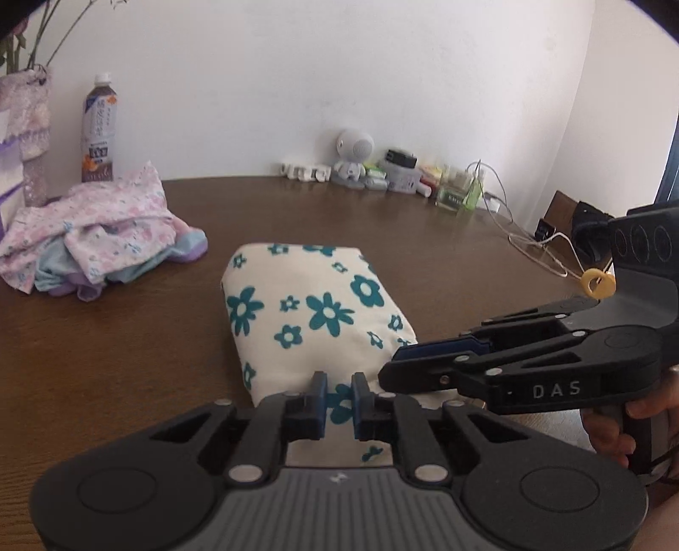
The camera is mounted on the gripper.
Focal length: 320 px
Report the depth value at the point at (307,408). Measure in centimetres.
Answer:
10.4
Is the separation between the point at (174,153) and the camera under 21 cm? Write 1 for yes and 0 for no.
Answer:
0
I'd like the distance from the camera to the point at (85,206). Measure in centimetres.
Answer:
25.8
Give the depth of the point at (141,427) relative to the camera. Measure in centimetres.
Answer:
15.6
